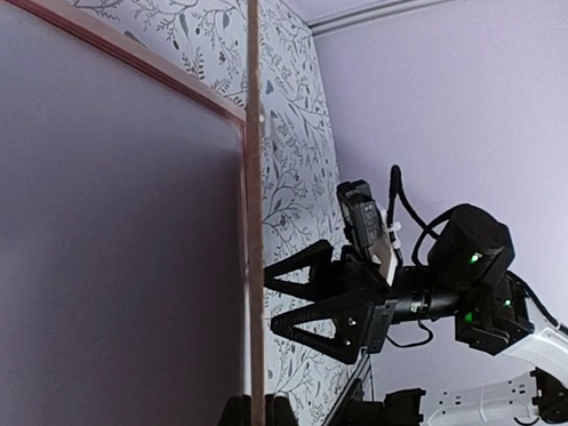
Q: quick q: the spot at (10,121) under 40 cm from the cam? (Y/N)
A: Y
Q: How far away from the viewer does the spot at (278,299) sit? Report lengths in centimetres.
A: 45.4 cm
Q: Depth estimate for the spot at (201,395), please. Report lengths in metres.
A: 0.292 m
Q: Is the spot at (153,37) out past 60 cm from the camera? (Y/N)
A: N
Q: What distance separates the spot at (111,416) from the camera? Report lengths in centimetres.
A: 20.7 cm
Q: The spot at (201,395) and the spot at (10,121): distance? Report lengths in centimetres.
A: 24.9 cm
